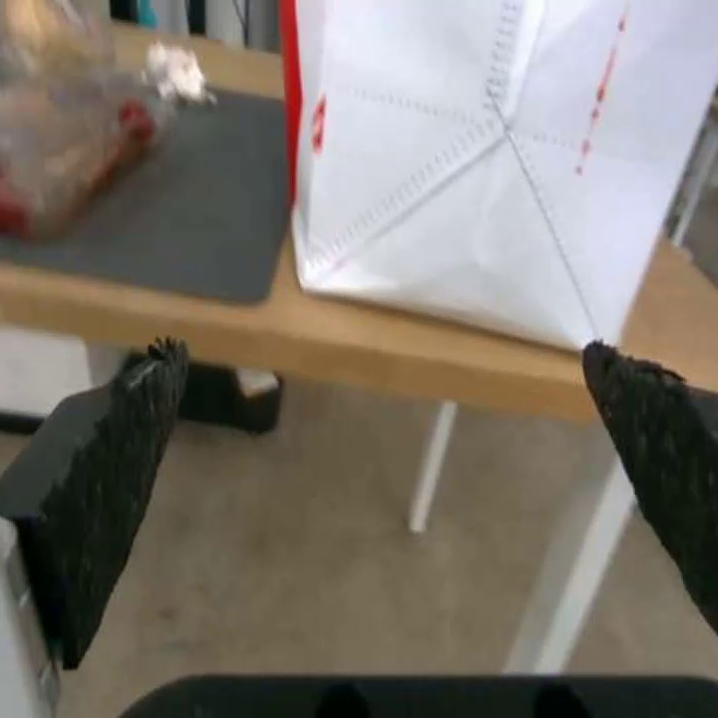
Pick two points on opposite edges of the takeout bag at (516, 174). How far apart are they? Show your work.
True size ≈ 21.6 cm
Endpoints: (293, 174), (680, 174)
Size in the image = 680 - 293 = 387 px
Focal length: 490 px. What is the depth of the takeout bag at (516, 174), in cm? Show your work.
Distance from the camera = focal length * true size / size in the image = 490 * 21.6 / 387 = 27.3 cm
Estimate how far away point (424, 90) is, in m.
0.255
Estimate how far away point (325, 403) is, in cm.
150.2
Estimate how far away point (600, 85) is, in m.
0.239
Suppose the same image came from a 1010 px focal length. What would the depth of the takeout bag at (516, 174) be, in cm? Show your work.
Distance from the camera = focal length * true size / size in the image = 1010 * 21.6 / 387 = 56.4 cm
